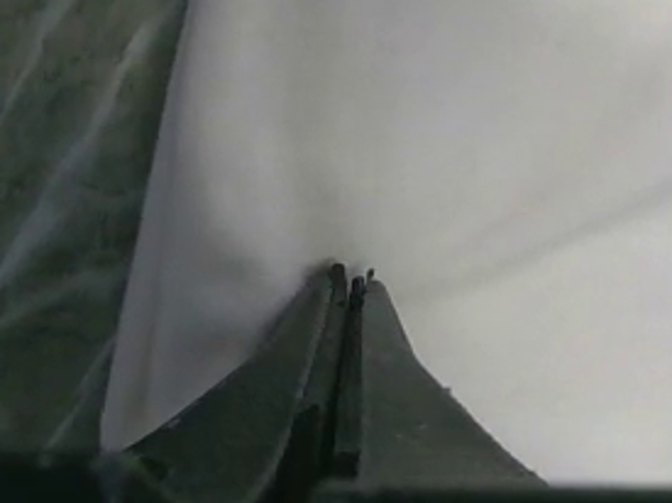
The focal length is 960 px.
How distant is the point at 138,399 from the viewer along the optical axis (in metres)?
0.145

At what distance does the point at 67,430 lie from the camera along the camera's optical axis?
0.467 ft

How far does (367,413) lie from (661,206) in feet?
0.368

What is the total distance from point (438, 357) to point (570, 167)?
0.041 meters

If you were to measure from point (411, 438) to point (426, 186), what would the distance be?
71mm

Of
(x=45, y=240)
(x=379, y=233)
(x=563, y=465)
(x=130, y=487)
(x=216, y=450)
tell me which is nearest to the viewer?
(x=130, y=487)

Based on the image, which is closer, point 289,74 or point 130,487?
point 130,487

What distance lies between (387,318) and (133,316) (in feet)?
0.127

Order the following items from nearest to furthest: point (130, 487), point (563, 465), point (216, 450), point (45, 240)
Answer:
point (130, 487)
point (216, 450)
point (45, 240)
point (563, 465)

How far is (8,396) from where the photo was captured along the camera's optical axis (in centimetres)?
13.5

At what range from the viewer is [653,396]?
212 mm

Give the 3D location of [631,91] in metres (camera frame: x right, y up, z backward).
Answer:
(0.052, 0.028, -0.165)

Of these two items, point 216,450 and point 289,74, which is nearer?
point 216,450

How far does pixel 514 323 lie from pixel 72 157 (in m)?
0.088

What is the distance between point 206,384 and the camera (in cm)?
14.8

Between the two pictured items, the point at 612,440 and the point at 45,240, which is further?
the point at 612,440

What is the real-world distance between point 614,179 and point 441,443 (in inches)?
4.02

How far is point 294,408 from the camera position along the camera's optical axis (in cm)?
9.3

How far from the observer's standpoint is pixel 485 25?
14.4 centimetres

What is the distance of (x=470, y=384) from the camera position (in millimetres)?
178

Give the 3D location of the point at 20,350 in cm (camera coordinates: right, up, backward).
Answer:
(-4.3, -1.3, -13.3)

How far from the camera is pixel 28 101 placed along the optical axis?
0.120m

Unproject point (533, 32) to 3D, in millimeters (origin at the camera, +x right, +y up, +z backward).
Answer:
(32, 35, -149)
